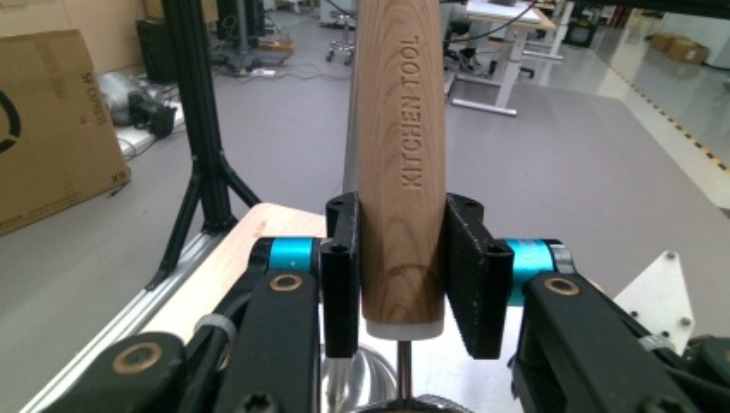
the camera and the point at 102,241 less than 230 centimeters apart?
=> yes
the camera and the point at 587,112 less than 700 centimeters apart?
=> yes
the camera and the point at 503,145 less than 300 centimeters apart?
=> yes
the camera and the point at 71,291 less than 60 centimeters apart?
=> no
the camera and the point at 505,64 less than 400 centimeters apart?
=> yes
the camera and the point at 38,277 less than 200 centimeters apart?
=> yes
